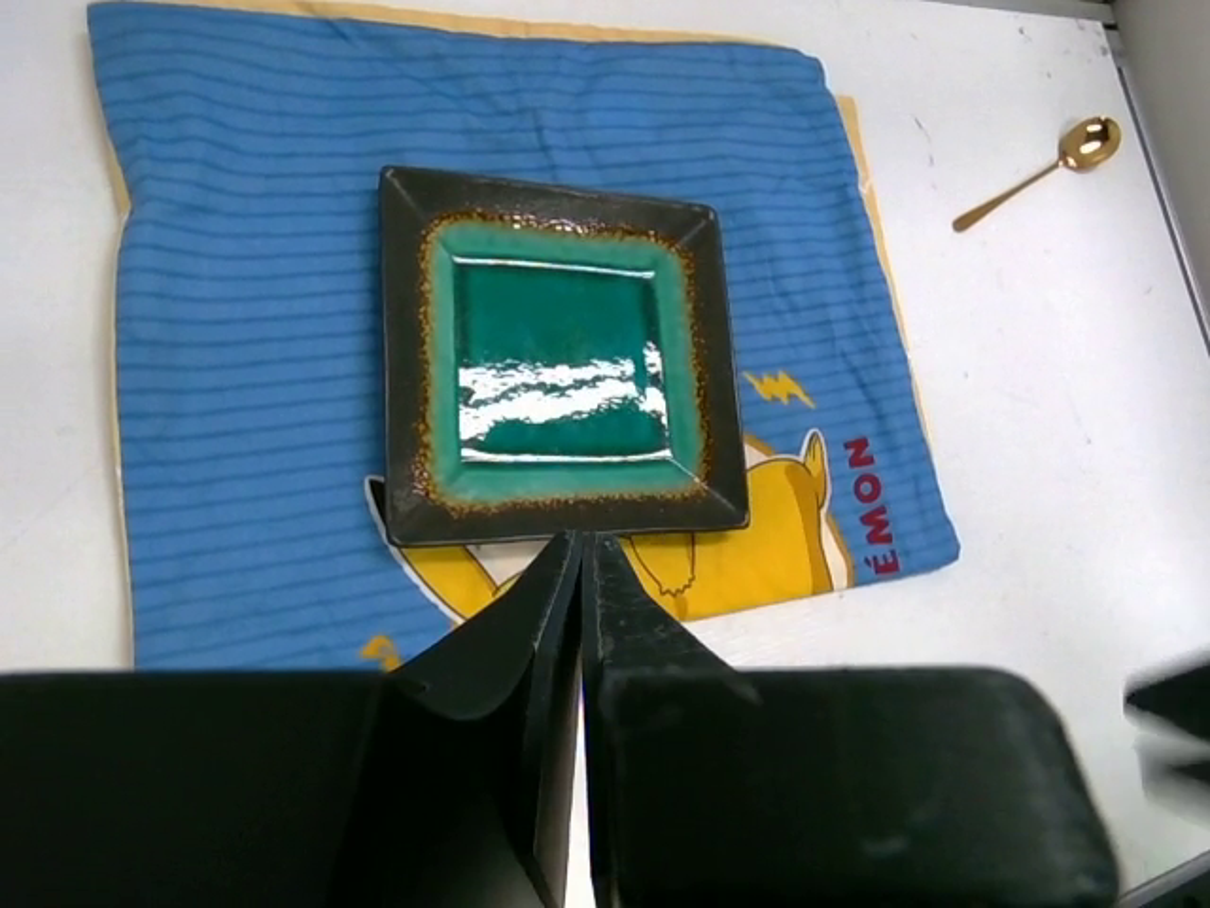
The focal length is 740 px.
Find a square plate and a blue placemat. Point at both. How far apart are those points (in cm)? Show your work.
Square plate: pixel (560, 369), depth ~ 42.5 cm
Blue placemat: pixel (258, 123), depth ~ 39.2 cm
Difference across the image ~ 20.5 cm
Depth difference = 42.5 - 39.2 = 3.3 cm
Straight-line distance = sqrt(difference across the image**2 + depth difference**2) = sqrt(20.5**2 + 3.3**2) = 20.8 cm
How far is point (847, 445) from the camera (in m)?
0.489
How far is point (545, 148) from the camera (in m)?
0.442
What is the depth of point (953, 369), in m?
0.541
